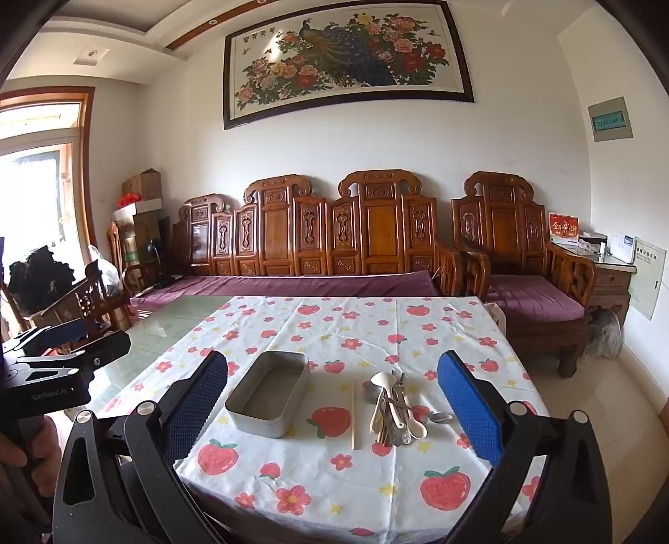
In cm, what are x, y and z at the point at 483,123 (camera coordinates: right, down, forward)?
(98.8, -103.9, 123.3)

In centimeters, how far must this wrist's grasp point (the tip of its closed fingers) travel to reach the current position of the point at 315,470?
33.5

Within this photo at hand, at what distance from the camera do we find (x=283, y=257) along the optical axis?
5.626 ft

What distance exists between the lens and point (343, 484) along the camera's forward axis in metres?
0.303

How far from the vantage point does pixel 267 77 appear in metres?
1.408

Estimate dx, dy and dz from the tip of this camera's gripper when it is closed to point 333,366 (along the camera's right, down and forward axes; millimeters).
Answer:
(-1, 167, 472)

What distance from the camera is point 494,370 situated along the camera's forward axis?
49.7cm

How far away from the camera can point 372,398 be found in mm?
477

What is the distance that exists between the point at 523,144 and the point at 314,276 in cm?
172.4

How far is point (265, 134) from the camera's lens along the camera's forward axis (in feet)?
5.215

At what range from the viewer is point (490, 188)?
1330 millimetres

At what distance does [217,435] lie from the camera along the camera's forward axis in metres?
0.395

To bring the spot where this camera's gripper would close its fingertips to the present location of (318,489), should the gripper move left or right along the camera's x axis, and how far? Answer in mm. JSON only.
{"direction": "left", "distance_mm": 23}

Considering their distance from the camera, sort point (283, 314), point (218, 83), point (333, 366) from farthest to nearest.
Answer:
point (218, 83) > point (283, 314) > point (333, 366)

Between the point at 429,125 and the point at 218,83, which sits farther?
the point at 218,83

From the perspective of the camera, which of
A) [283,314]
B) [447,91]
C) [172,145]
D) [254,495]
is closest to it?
[254,495]

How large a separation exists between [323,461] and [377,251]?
4.391 feet

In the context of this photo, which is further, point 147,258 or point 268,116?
point 147,258

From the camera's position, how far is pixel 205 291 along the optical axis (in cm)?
150.9

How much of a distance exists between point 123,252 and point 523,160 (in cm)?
305.0

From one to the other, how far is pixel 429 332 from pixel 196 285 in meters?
1.563

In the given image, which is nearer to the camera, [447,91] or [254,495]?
[254,495]

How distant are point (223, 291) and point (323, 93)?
1.462 meters

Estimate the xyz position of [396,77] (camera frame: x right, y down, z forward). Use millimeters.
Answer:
(415, -1339, 1249)

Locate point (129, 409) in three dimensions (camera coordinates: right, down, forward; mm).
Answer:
(-493, 307, 419)

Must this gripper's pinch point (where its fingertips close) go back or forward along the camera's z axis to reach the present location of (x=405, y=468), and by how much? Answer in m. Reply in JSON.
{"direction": "forward", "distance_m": 0.189}

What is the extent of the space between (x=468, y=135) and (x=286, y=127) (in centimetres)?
122.6
